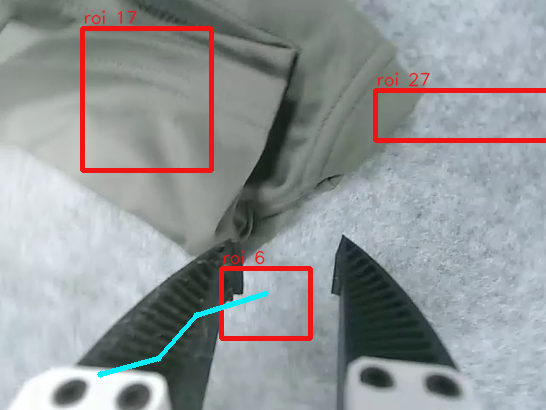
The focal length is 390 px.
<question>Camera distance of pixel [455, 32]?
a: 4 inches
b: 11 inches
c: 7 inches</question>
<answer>c</answer>
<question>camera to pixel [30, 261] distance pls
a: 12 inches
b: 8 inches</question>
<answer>b</answer>
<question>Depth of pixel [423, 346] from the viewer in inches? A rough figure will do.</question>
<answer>3 inches</answer>
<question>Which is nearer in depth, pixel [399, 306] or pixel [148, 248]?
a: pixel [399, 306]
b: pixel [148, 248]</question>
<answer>a</answer>
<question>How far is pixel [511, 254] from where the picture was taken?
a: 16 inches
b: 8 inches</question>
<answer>b</answer>
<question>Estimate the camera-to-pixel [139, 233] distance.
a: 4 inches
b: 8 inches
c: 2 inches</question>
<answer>b</answer>
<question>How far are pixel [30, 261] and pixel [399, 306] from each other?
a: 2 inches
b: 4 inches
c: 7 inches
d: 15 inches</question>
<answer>c</answer>
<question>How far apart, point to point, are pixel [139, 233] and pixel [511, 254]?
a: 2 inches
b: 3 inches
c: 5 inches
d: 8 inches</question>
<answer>d</answer>
